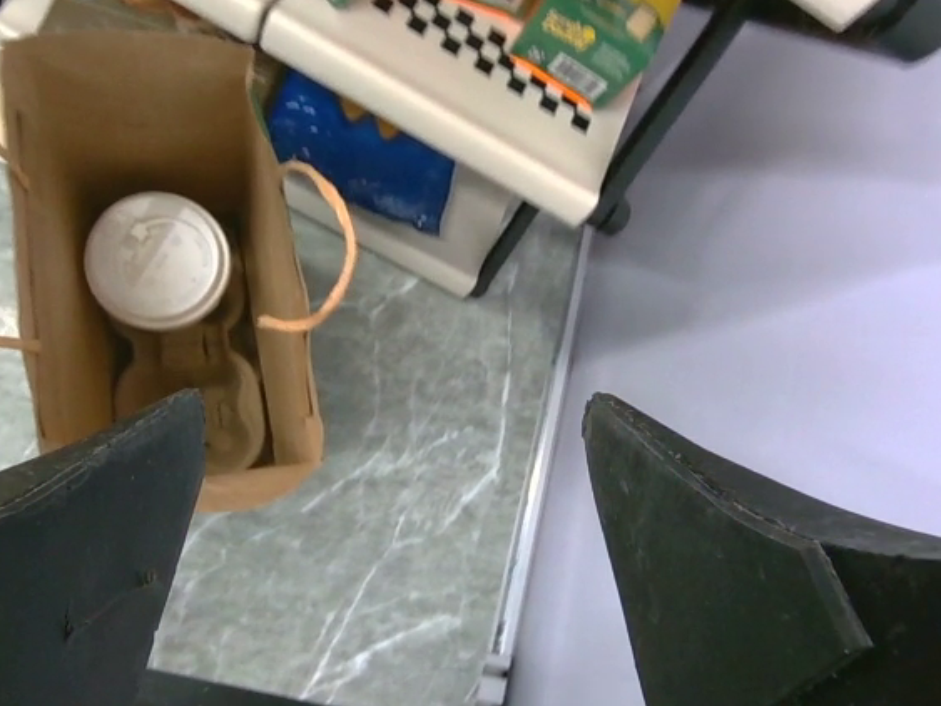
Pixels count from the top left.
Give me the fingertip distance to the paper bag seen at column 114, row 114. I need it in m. roughly 0.301 m
